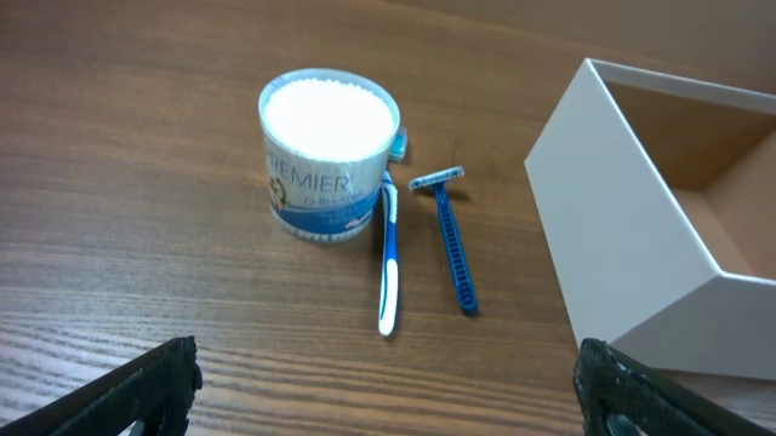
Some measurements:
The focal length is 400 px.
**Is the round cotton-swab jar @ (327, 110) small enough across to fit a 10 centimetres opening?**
yes

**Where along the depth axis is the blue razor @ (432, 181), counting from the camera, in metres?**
0.297 metres

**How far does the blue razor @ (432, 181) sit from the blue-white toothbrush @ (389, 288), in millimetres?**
100 millimetres

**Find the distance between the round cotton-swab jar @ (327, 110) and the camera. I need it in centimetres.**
22.4 centimetres

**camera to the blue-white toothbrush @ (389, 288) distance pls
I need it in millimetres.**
234 millimetres

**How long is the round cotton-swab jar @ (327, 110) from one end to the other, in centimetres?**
10.7 centimetres

